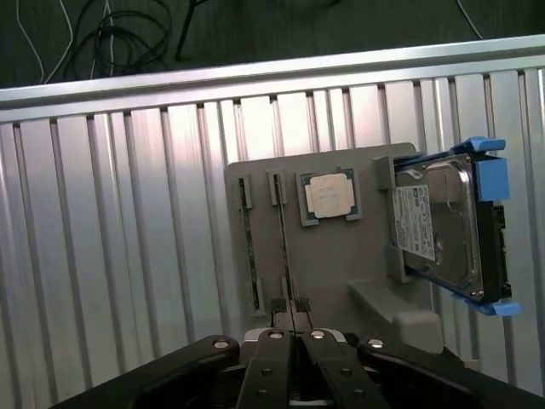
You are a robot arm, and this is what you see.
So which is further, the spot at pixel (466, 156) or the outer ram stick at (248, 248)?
The outer ram stick at (248, 248)

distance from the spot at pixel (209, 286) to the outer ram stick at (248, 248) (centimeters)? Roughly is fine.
Roughly 7 centimeters

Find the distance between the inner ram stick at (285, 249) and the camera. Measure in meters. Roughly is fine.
Roughly 0.35 meters

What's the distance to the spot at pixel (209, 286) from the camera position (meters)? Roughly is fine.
Roughly 0.37 meters

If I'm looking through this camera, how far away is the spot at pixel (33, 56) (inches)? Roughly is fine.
Roughly 47 inches

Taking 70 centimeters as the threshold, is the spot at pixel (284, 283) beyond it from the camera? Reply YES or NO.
NO

